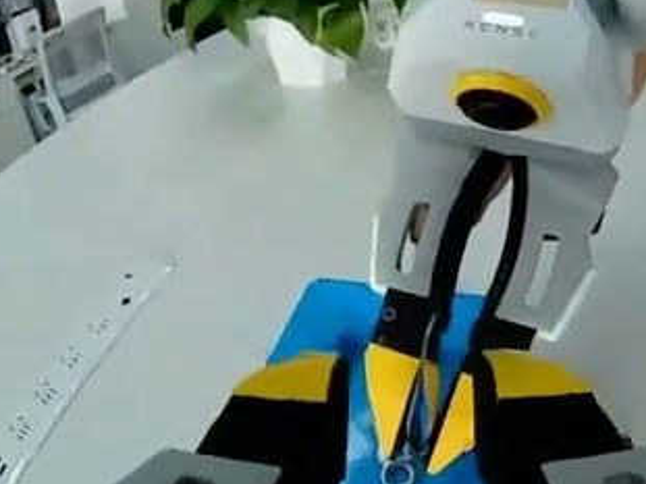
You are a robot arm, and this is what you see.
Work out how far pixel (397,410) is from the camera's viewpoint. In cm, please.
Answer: From the viewpoint of this photo, pixel (397,410) is 15.1 centimetres away.
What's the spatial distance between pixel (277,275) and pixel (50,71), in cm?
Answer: Measured point to point, pixel (277,275) and pixel (50,71) are 223.8 centimetres apart.
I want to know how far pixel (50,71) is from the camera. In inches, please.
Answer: Pixel (50,71) sits 73.3 inches from the camera.
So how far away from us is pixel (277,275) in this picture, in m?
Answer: Pixel (277,275) is at a depth of 0.353 metres.
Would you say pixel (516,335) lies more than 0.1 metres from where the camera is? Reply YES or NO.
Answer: YES
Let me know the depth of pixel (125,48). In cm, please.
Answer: From the viewpoint of this photo, pixel (125,48) is 251.1 centimetres away.
